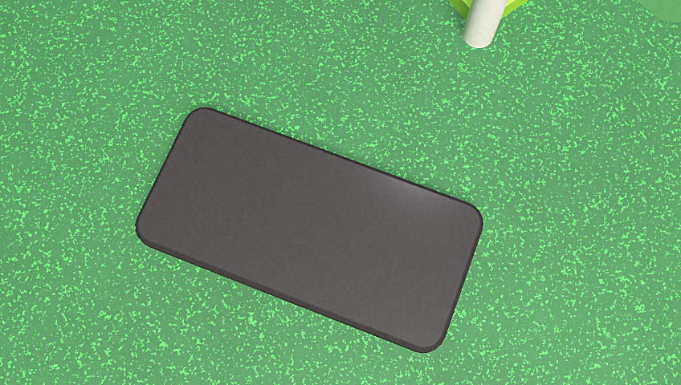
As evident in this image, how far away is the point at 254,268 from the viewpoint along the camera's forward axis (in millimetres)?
325

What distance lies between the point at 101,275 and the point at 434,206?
0.150 metres

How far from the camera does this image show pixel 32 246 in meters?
0.336

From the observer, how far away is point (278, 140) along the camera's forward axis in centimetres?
34.2

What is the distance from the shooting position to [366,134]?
352 mm

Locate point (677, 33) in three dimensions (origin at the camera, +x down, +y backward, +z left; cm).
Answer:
(-7.8, -36.7, -16.4)

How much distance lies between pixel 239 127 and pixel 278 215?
0.045 meters

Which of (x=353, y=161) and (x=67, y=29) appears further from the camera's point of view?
(x=67, y=29)

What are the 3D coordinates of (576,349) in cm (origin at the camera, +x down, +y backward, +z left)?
(6.7, -32.3, -10.1)

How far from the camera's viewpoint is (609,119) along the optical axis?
354 mm

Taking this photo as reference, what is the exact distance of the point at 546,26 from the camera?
14.50 inches

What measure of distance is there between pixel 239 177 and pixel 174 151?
32mm

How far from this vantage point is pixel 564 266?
0.334m

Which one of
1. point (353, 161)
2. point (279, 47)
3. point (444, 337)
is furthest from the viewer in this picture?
point (279, 47)

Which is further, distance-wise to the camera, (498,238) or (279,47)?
(279,47)

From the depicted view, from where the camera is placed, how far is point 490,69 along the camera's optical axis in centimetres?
36.2

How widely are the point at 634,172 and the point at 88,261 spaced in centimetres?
25.0

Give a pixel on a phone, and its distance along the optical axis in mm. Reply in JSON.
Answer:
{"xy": [312, 228], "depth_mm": 330}
